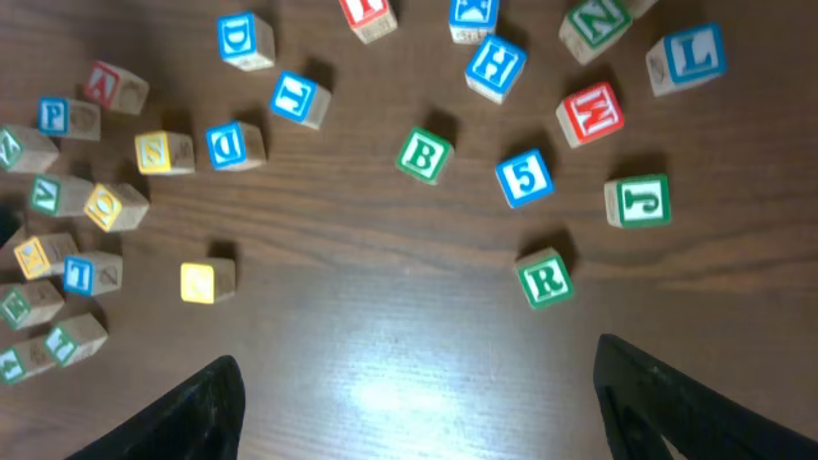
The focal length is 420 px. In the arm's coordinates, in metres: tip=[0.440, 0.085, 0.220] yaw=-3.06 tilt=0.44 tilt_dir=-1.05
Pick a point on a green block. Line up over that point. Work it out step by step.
Green block: pixel (427, 148)
Spot straight below the gripper: (464, 265)
Error right in the picture ~ -0.025 m
Error up in the picture ~ 0.083 m
Picture right, in the arm's axes = (cos(yaw), sin(yaw)) = (cos(-3.06), sin(-3.06)) = (-0.997, -0.082)
Picture up, in the arm's axes = (-sin(yaw), cos(yaw)) = (0.082, -0.997)
Move = error right * picture right + error up * picture up = -0.025 * (-0.997, -0.082) + 0.083 * (0.082, -0.997) = (0.032, -0.081) m
New position = tip + move = (0.440, 0.085) + (0.032, -0.081) = (0.472, 0.004) m
Distance to move = sqrt(0.032**2 + (-0.081)**2) = 0.087 m
Lined up before moving (within 0.02 m)? 0.087 >= 0.02, so no
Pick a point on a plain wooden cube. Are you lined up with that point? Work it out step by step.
Plain wooden cube: pixel (30, 152)
Spot straight below the gripper: (464, 265)
Error right in the picture ~ -0.377 m
Error up in the picture ~ 0.090 m
Picture right, in the arm's axes = (cos(yaw), sin(yaw)) = (cos(-3.06), sin(-3.06)) = (-0.997, -0.082)
Picture up, in the arm's axes = (-sin(yaw), cos(yaw)) = (0.082, -0.997)
Move = error right * picture right + error up * picture up = -0.377 * (-0.997, -0.082) + 0.090 * (0.082, -0.997) = (0.383, -0.059) m
New position = tip + move = (0.440, 0.085) + (0.383, -0.059) = (0.823, 0.026) m
Distance to move = sqrt(0.383**2 + (-0.059)**2) = 0.388 m
Lined up (within 0.02 m)? 0.388 >= 0.02, so no
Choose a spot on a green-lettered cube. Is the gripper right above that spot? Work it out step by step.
Green-lettered cube: pixel (637, 196)
Spot straight below the gripper: (464, 265)
Error right in the picture ~ 0.110 m
Error up in the picture ~ 0.051 m
Picture right, in the arm's axes = (cos(yaw), sin(yaw)) = (cos(-3.06), sin(-3.06)) = (-0.997, -0.082)
Picture up, in the arm's axes = (-sin(yaw), cos(yaw)) = (0.082, -0.997)
Move = error right * picture right + error up * picture up = 0.110 * (-0.997, -0.082) + 0.051 * (0.082, -0.997) = (-0.105, -0.060) m
New position = tip + move = (0.440, 0.085) + (-0.105, -0.060) = (0.335, 0.025) m
Distance to move = sqrt((-0.105)**2 + (-0.060)**2) = 0.121 m
Lined up (within 0.02 m)? 0.121 >= 0.02, so no
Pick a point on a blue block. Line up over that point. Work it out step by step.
Blue block: pixel (524, 174)
Spot straight below the gripper: (464, 265)
Error right in the picture ~ 0.040 m
Error up in the picture ~ 0.066 m
Picture right, in the arm's axes = (cos(yaw), sin(yaw)) = (cos(-3.06), sin(-3.06)) = (-0.997, -0.082)
Picture up, in the arm's axes = (-sin(yaw), cos(yaw)) = (0.082, -0.997)
Move = error right * picture right + error up * picture up = 0.040 * (-0.997, -0.082) + 0.066 * (0.082, -0.997) = (-0.034, -0.069) m
New position = tip + move = (0.440, 0.085) + (-0.034, -0.069) = (0.406, 0.016) m
Distance to move = sqrt((-0.034)**2 + (-0.069)**2) = 0.077 m
Lined up before moving (within 0.02 m)? 0.077 >= 0.02, so no
